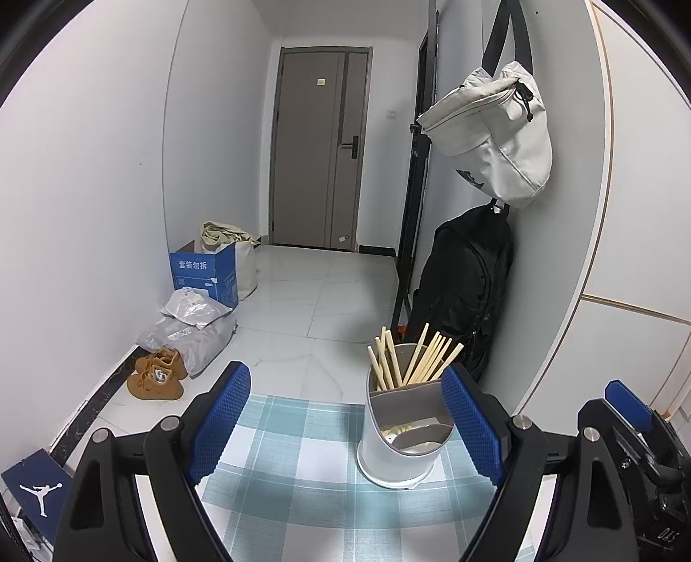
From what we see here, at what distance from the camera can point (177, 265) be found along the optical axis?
1180mm

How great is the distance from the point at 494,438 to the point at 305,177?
2.53 meters

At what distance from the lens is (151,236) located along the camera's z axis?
39.95 inches

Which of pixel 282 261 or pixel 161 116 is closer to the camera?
pixel 161 116

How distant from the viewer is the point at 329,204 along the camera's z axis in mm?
2439

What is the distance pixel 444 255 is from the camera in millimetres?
553

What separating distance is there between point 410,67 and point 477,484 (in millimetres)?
2734

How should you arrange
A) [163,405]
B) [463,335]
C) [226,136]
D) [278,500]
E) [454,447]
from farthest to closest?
1. [226,136]
2. [163,405]
3. [463,335]
4. [454,447]
5. [278,500]

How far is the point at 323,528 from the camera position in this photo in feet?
0.74

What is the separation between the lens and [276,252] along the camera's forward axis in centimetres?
241.3

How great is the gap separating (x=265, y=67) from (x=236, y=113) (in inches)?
28.40

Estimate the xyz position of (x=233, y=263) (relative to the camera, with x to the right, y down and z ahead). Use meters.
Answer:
(-0.599, -0.100, 1.380)

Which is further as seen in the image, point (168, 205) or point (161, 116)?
point (168, 205)

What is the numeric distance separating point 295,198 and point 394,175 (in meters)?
0.92

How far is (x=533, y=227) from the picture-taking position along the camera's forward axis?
16.31 inches

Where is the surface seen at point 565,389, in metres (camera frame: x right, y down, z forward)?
(0.413, 0.194, 0.358)

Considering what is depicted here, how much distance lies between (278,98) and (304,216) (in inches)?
46.21

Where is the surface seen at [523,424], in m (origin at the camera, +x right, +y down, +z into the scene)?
(0.054, 0.042, 0.061)

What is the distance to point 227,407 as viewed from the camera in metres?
0.09

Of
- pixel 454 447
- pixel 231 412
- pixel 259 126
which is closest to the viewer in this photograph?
pixel 231 412

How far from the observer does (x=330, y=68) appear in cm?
190.7

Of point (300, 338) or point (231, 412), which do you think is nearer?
point (231, 412)

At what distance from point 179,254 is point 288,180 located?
4.826ft
